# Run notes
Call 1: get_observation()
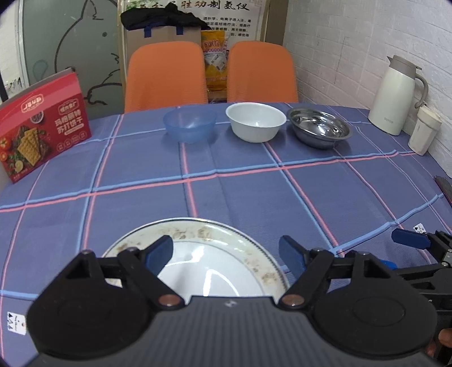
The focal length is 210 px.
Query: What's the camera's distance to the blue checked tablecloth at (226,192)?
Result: 292 mm.
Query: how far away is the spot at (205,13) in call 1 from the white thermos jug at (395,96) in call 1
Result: 1166 mm.
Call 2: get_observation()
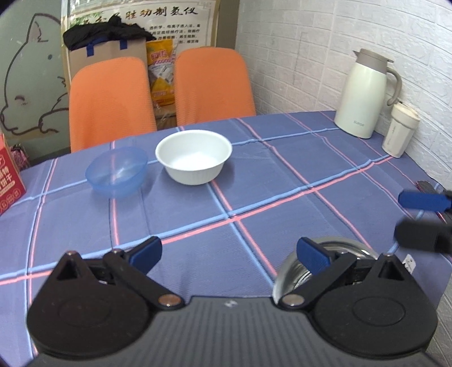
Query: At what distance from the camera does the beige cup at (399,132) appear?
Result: 419 mm.
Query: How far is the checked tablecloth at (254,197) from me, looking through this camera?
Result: 310 mm.
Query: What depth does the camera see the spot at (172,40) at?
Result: 999 mm.
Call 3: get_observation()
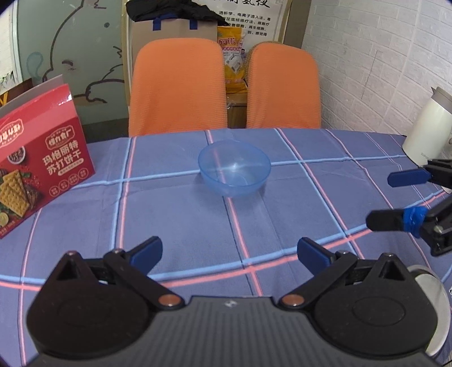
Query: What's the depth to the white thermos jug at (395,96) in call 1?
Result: 454 mm.
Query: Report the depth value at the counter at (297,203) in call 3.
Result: 303 mm.
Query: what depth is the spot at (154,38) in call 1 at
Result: 861 mm.
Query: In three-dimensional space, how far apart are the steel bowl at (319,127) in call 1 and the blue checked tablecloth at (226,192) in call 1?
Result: 284 mm.
